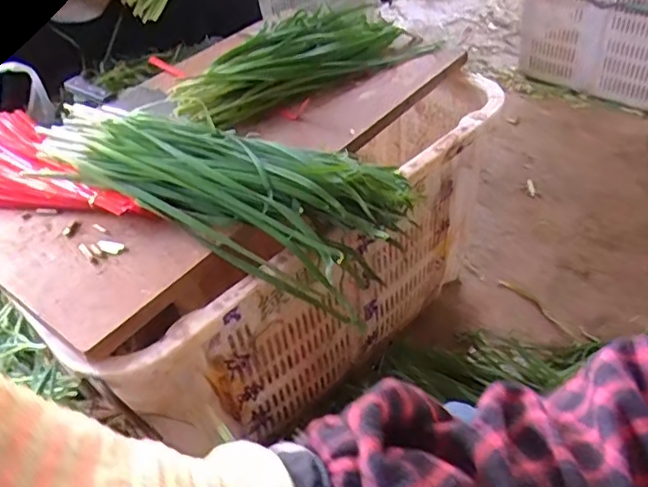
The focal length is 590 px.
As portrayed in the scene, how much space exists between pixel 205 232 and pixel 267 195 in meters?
0.07

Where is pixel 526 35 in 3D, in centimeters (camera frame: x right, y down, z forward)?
(45.1, -46.3, 131.7)

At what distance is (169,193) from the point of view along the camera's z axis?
61.8 cm

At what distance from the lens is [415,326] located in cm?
99.1

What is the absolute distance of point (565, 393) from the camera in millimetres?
282

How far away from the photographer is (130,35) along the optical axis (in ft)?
3.78

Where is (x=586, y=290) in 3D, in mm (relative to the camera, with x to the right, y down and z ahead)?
(423, 76, 954)

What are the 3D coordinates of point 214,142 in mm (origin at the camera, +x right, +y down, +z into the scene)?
(-118, -108, 634)

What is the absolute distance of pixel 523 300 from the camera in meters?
0.96

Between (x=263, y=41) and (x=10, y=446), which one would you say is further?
(x=263, y=41)

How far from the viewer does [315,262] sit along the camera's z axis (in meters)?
0.61

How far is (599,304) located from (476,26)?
0.95 m

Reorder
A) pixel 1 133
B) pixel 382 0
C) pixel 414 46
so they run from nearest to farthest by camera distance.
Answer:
pixel 1 133 < pixel 414 46 < pixel 382 0

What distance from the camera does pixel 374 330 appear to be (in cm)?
84.9

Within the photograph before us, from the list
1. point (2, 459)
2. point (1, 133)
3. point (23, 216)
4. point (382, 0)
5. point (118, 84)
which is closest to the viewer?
point (2, 459)

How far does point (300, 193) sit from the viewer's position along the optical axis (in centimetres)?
60.4

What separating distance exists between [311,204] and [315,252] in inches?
1.93

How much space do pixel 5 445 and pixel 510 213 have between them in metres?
1.05

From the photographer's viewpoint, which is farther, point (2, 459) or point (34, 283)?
point (34, 283)

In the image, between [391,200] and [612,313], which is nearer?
[391,200]

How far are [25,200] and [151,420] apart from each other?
0.29 meters

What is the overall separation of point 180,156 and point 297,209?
0.447 ft

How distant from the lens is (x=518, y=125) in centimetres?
122.7
